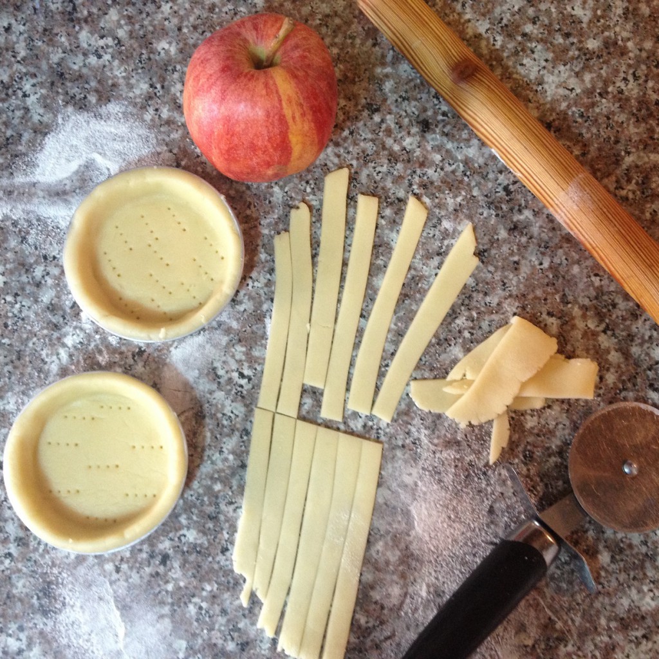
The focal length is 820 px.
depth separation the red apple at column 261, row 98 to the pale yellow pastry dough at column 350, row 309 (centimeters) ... 6.0
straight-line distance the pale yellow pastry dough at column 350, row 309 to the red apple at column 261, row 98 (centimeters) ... 11.6
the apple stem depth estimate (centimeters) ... 36.7
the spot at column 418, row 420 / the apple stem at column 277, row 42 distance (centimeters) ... 19.4
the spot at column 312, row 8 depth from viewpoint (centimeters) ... 42.1
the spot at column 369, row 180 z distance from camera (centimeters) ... 42.1
